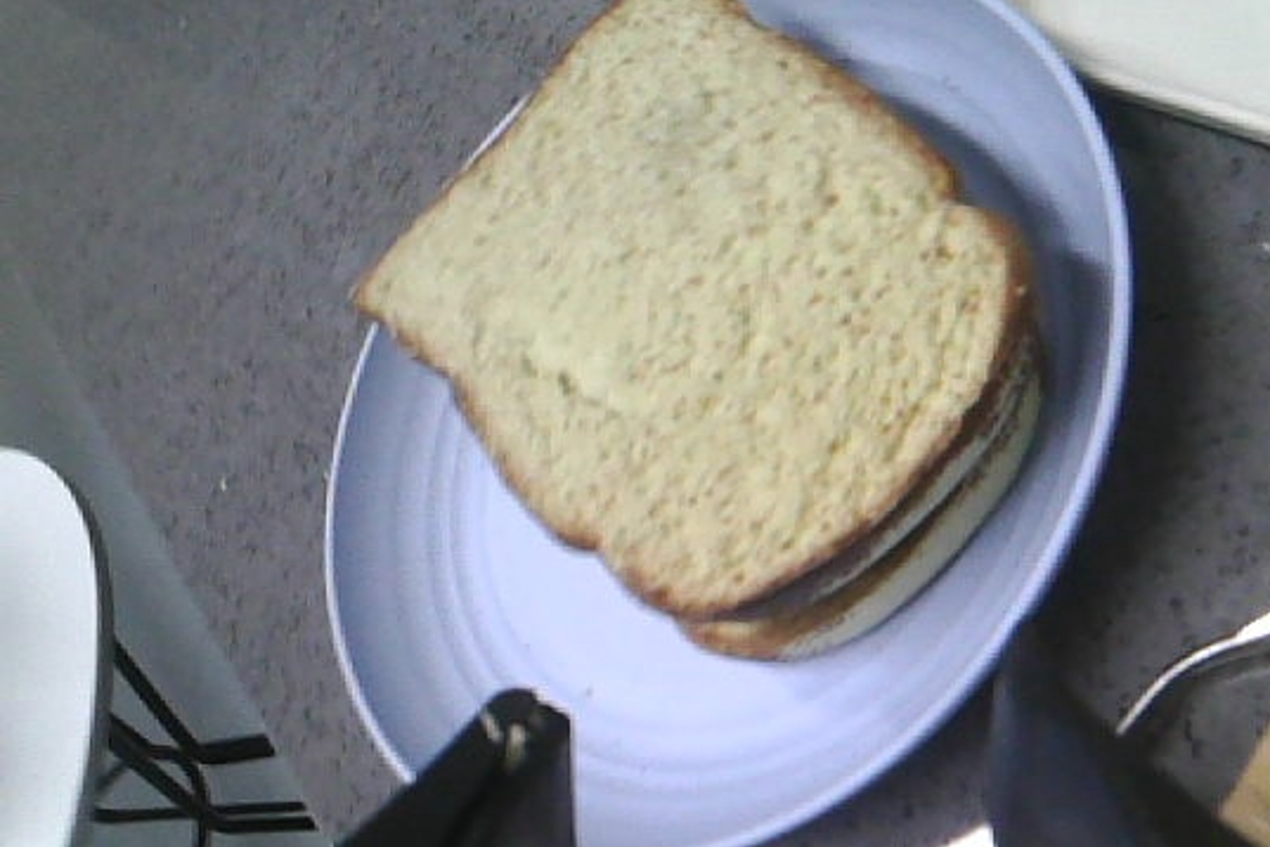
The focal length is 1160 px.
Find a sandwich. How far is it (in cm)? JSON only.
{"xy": [713, 296], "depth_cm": 22.9}
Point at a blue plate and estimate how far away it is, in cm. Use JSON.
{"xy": [635, 722], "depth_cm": 27.1}
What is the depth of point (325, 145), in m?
0.454
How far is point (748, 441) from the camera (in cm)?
21.7
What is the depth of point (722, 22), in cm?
24.9
